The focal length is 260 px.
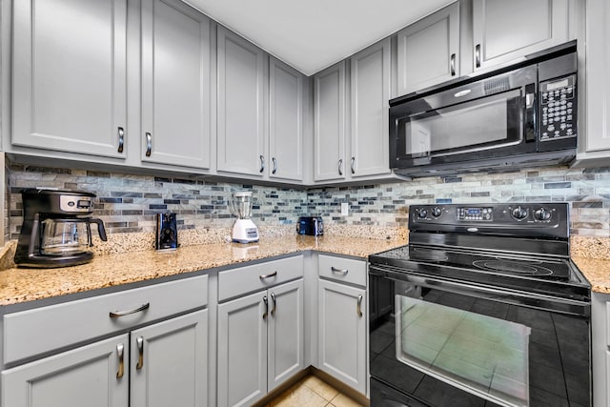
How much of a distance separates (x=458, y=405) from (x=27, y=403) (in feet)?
5.09

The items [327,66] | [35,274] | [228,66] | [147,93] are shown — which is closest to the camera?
[35,274]

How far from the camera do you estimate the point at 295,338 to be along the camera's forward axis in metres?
1.66

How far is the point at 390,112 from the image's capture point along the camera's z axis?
172 cm

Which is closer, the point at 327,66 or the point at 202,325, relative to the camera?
the point at 202,325

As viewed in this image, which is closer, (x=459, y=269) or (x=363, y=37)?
(x=459, y=269)

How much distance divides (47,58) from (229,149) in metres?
0.89

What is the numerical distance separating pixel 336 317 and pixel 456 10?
1937mm

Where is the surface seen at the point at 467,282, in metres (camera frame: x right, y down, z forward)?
(0.68, 0.33, 1.09)

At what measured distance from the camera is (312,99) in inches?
91.0

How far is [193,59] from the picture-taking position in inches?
60.9

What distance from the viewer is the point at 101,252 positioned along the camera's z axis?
1427mm

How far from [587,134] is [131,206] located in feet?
7.65

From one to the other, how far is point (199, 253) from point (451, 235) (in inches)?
60.7

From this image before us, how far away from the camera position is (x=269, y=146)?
1977mm

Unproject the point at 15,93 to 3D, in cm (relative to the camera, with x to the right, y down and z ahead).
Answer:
(-114, -43, 103)

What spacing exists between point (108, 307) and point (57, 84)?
3.17 feet

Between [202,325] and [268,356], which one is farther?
[268,356]

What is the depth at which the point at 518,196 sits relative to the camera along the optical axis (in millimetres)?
1537

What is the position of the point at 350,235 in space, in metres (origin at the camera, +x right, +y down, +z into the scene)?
(0.40, 0.29, 2.33)

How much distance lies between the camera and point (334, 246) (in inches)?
69.9

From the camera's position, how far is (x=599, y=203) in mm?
1327

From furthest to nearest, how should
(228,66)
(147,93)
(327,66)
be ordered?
(327,66)
(228,66)
(147,93)
